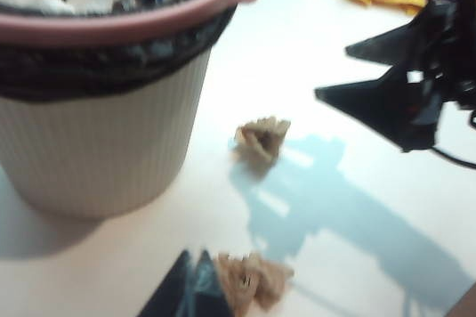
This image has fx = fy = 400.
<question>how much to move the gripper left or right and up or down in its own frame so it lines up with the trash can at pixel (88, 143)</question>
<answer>Left by 4 in and down by 3 in.</answer>
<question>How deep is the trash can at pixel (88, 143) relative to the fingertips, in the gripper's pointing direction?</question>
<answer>7 in.</answer>
